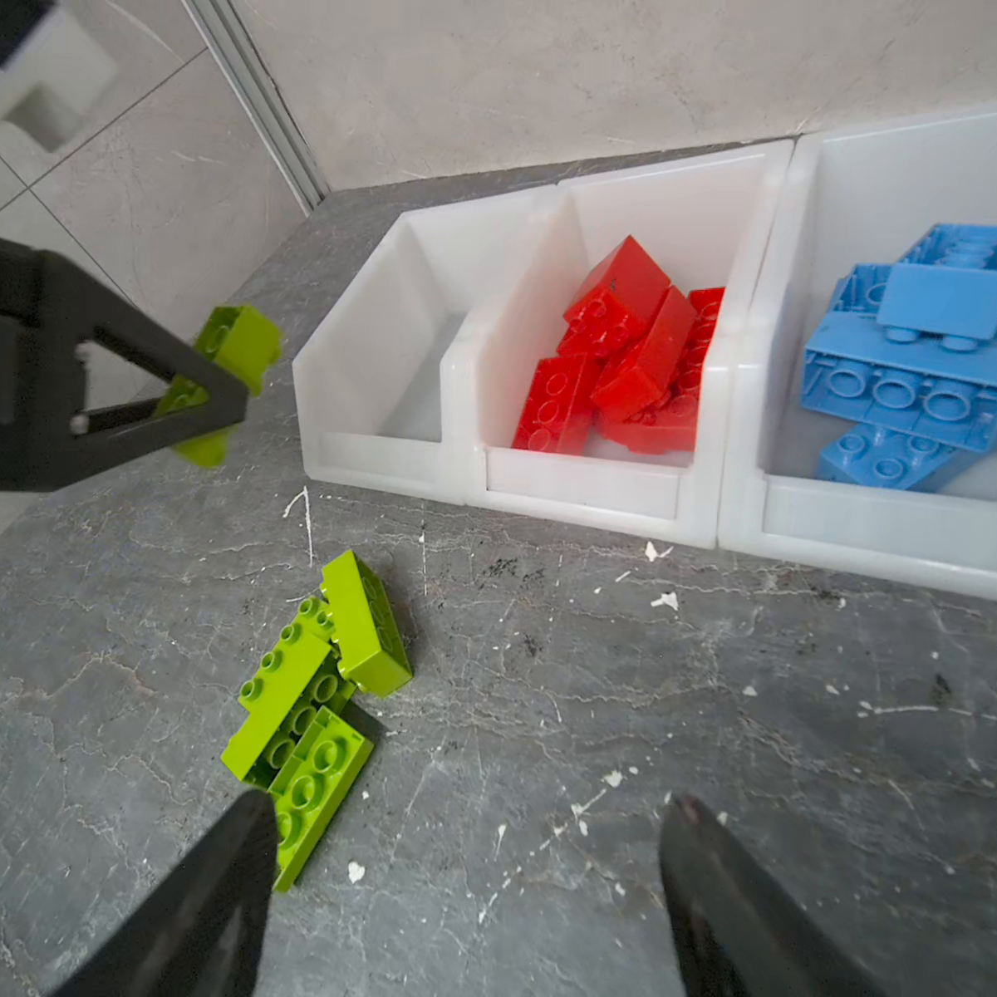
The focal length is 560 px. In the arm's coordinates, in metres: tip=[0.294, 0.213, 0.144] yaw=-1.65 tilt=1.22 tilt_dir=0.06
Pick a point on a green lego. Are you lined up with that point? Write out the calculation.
Green lego: pixel (307, 791)
Going straight down, the gripper lands at: (613, 917)
Gap right in the picture: about -0.127 m
Gap up in the picture: about 0.050 m
Picture right, in the arm's axes = (cos(yaw), sin(yaw)) = (cos(-1.65), sin(-1.65)) = (-0.079, -0.997)
Picture up, in the arm's axes = (-sin(yaw), cos(yaw)) = (0.997, -0.079)
Move = gap right * picture right + gap up * picture up = -0.127 * (-0.079, -0.997) + 0.050 * (0.997, -0.079) = (0.060, 0.123) m
New position = tip + move = (0.294, 0.213) + (0.060, 0.123) = (0.354, 0.336) m
Length of the move = sqrt(0.060^2 + 0.123^2) = 0.137 m
Lined up (within 0.02 m)? 0.137 >= 0.02, so no
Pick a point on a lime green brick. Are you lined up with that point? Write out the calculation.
Lime green brick: pixel (241, 341)
Going straight down, the gripper lands at: (613, 917)
Gap right in the picture: about -0.095 m
Gap up in the picture: about 0.172 m
Picture right, in the arm's axes = (cos(yaw), sin(yaw)) = (cos(-1.65), sin(-1.65)) = (-0.079, -0.997)
Picture up, in the arm's axes = (-sin(yaw), cos(yaw)) = (0.997, -0.079)
Move = gap right * picture right + gap up * picture up = -0.095 * (-0.079, -0.997) + 0.172 * (0.997, -0.079) = (0.179, 0.081) m
New position = tip + move = (0.294, 0.213) + (0.179, 0.081) = (0.473, 0.294) m
Length of the move = sqrt(0.179^2 + 0.081^2) = 0.196 m
Lined up (within 0.02 m)? 0.196 >= 0.02, so no
